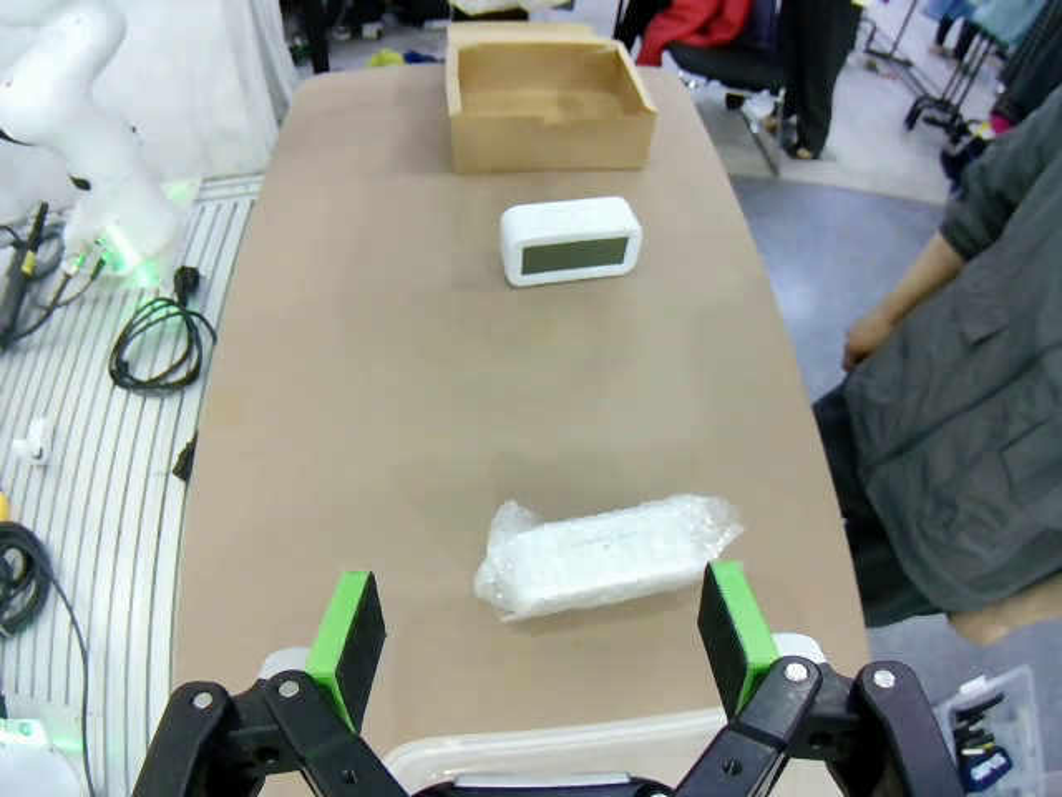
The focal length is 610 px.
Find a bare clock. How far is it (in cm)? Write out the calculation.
Position in the image: (573, 244)
Edges: (501, 248), (641, 232)
Apparent size = √((641 - 501)² + (248 - 232)²) = 141 px
True size ≈ 14.0 cm
Depth = focal length · true size / apparent size = 610 · 14.0 / 141 = 60.6 cm
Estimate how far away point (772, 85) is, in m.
1.787
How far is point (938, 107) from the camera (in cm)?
243.2
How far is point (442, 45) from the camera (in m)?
2.403
